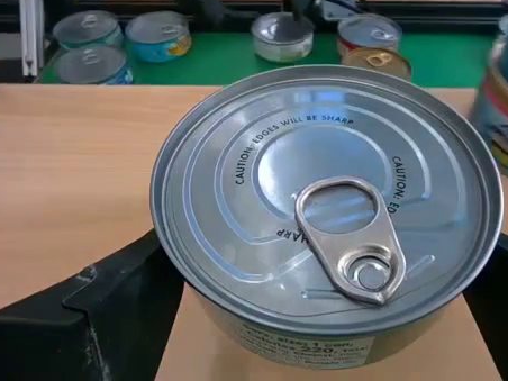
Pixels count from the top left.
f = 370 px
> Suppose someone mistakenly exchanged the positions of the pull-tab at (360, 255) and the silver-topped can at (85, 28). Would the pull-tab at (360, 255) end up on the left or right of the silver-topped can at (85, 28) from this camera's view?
Left
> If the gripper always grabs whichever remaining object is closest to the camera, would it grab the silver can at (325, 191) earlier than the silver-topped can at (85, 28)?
Yes
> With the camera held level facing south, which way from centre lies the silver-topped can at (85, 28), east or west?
East
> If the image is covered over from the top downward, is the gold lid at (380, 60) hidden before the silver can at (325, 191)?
Yes
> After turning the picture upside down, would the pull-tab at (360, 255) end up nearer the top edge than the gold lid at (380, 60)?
Yes
